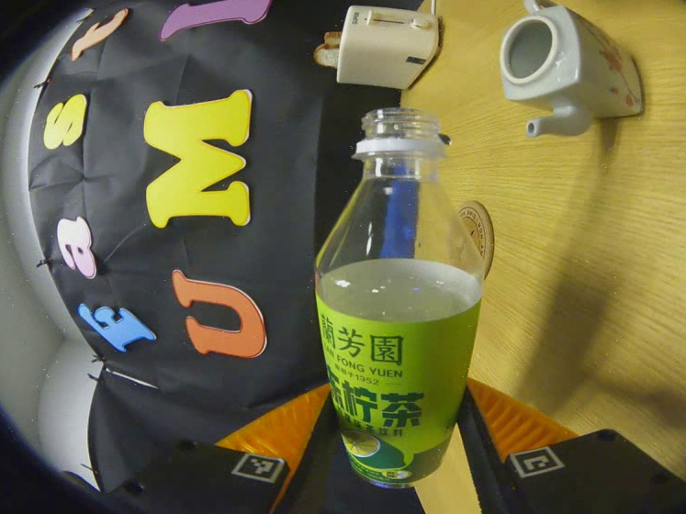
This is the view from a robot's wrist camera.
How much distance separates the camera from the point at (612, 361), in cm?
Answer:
From the viewpoint of this photo, the point at (612, 361) is 10.7 cm away.
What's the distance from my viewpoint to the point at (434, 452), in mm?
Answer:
From the lens, the point at (434, 452) is about 105 mm away.
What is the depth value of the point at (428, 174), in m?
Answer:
The distance from the camera to the point at (428, 174) is 0.097 m.
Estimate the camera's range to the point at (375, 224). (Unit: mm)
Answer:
The estimated depth of the point at (375, 224) from the camera is 93 mm.
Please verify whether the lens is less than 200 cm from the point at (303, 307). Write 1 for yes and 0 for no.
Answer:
1
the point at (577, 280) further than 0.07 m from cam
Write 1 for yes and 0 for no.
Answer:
1
